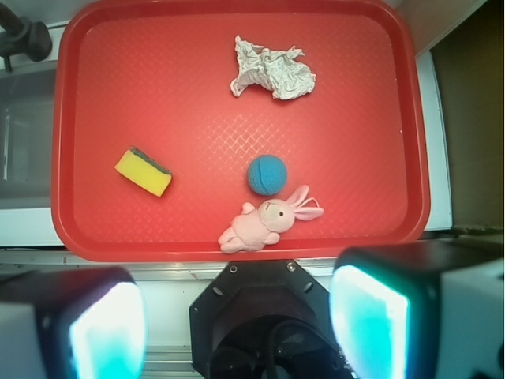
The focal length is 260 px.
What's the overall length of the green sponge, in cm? 5.5 cm.
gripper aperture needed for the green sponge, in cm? My estimate is 3.0 cm.
